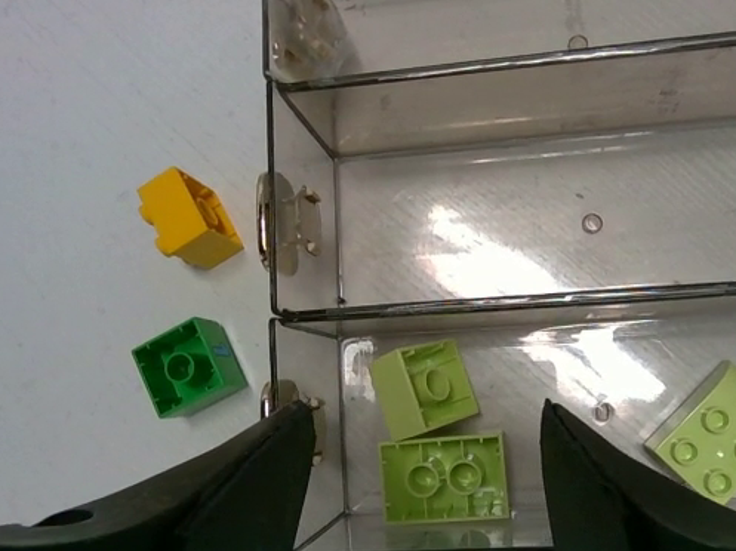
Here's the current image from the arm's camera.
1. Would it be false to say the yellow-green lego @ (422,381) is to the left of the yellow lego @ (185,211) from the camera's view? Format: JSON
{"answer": "yes"}
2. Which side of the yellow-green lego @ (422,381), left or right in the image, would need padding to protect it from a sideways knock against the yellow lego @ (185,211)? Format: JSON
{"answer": "left"}
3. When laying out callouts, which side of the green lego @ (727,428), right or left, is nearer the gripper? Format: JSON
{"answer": "left"}
